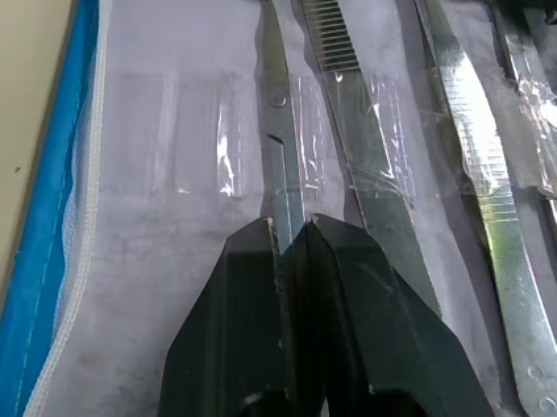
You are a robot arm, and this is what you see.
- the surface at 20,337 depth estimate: 9 centimeters
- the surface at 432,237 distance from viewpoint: 11 centimeters
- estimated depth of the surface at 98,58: 12 centimeters
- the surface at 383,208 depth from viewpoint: 11 centimeters
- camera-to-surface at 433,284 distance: 10 centimeters
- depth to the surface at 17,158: 11 centimeters
